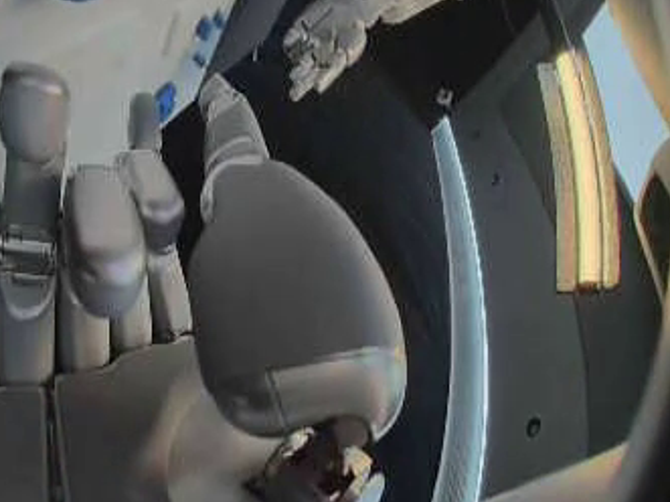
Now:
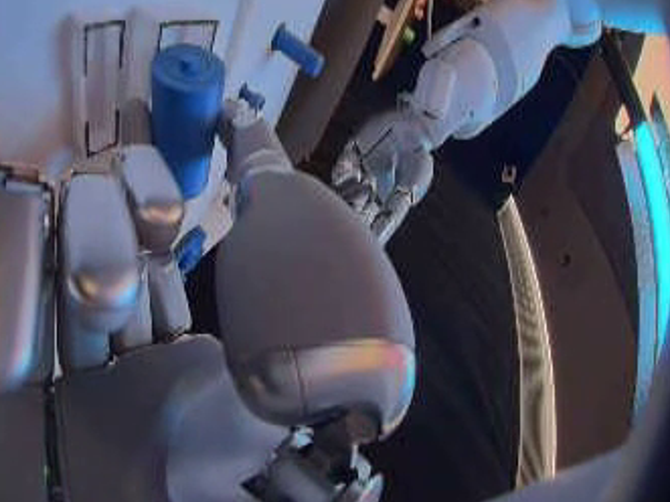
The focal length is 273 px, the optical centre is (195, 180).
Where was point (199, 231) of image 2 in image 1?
[170, 86]
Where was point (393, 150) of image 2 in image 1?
[333, 25]
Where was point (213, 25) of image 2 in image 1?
out of view
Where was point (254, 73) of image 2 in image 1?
out of view
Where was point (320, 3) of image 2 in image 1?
out of view
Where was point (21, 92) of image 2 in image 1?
out of view
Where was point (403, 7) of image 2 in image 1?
out of view
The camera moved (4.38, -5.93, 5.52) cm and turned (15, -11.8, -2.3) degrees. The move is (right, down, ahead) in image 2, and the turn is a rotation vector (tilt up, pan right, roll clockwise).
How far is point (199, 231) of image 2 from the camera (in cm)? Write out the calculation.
In image 1: (170, 86)
Lens distortion: too large to triangulate
Depth ≈ 33.6 cm
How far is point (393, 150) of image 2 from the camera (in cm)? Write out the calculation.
In image 1: (333, 25)
Lens distortion: too large to triangulate
Depth ≈ 27.6 cm
